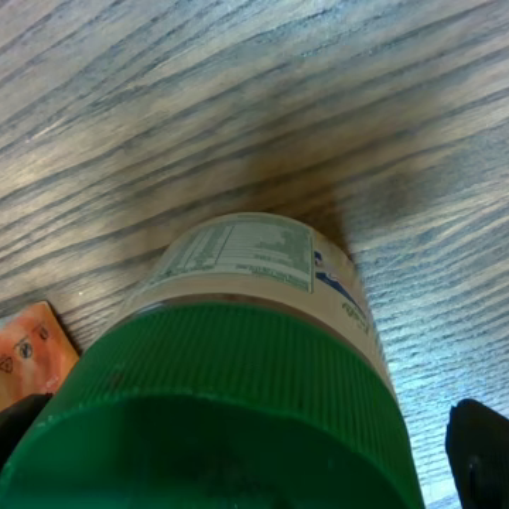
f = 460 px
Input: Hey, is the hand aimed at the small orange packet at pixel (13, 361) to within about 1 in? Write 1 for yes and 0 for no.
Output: 0
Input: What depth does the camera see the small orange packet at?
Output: 5.1 in
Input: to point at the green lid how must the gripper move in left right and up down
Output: left by 0.2 in; up by 1.1 in
